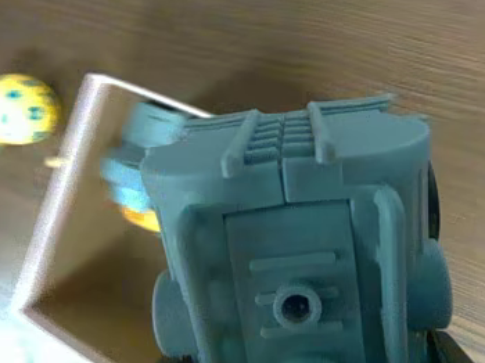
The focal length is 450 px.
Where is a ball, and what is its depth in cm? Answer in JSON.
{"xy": [14, 101], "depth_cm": 41.2}
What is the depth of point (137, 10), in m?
0.43
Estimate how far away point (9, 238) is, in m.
0.48
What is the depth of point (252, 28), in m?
0.39
